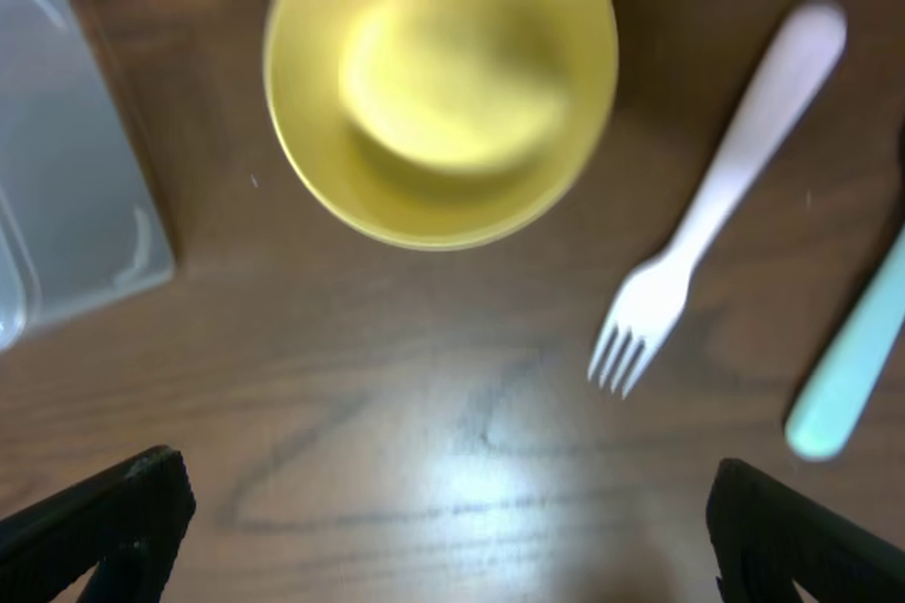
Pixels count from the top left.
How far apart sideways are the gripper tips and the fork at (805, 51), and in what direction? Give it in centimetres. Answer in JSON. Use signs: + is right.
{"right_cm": 13.1}
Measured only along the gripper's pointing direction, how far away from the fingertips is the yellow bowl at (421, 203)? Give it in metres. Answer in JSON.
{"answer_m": 0.150}
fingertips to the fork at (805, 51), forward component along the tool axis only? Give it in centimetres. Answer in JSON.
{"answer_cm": 14.4}
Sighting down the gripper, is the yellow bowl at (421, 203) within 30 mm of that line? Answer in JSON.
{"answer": true}
